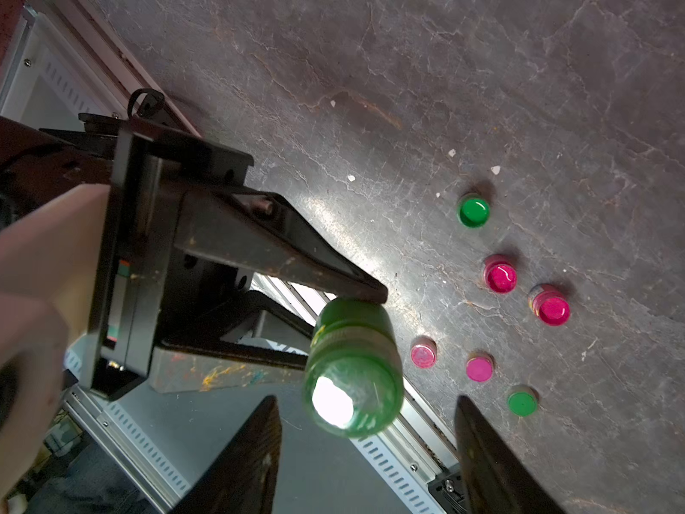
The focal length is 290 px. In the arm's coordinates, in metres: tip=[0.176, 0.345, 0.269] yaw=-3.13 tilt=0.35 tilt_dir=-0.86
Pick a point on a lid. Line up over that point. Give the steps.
Lid: at (424, 353)
Going straight down, the gripper lands at: (370, 416)
Gap right in the picture ≈ 0.008 m
Gap up in the picture ≈ -0.117 m (measured in the arm's xy plane; from this camera angle, the point appears above the landing spot)
Picture right, in the arm's axes = (cos(yaw), sin(yaw)) = (cos(-3.13), sin(-3.13)) = (-1.000, -0.012)
Picture up, in the arm's axes = (-sin(yaw), cos(yaw)) = (0.012, -1.000)
Move = gap right × picture right + gap up × picture up = 0.008 × (-1.000, -0.012) + (-0.117) × (0.012, -1.000) = (-0.009, 0.117) m
New position = tip + move = (0.176, 0.345) + (-0.009, 0.117) = (0.167, 0.462) m
Length of the move = √((-0.009)² + 0.117²) = 0.117 m
Already lined up (within 0.02 m)? 0.117 ≥ 0.02, so no
